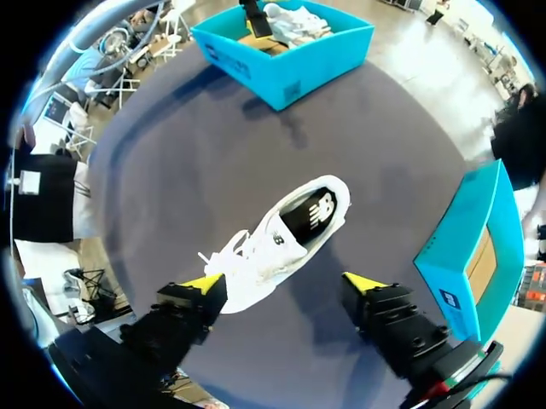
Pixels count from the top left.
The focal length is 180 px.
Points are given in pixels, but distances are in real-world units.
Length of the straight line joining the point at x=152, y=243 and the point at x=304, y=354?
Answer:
The actual distance between the point at x=152, y=243 and the point at x=304, y=354 is close to 41.4 cm.
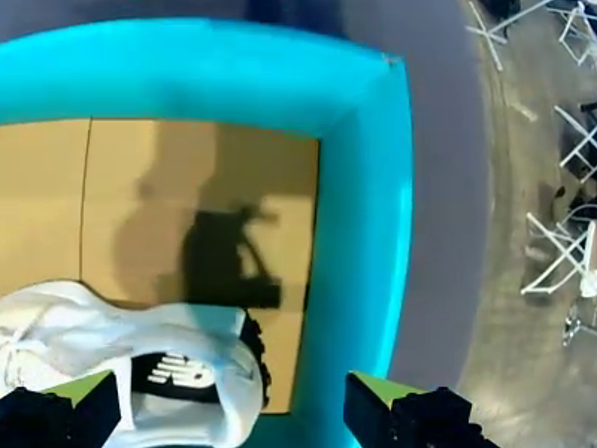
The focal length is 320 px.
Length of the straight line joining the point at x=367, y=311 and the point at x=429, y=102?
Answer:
The actual distance between the point at x=367, y=311 and the point at x=429, y=102 is close to 27.0 cm.
